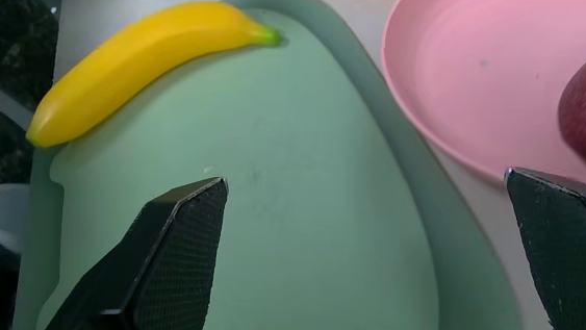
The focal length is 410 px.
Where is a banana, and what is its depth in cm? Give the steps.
Pixel: (185, 31)
Endpoints: (36, 112), (244, 15)
Span in pixels = sqrt((244 - 36)**2 + (112 - 15)**2) = 230 px
Actual span ~ 13.7 cm
Distance from the camera = focal length * actual span / span in pixels = 410 * 13.7 / 230 = 24.4 cm
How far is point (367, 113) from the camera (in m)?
0.219
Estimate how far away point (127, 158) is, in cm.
23.8
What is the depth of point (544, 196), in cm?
8.5
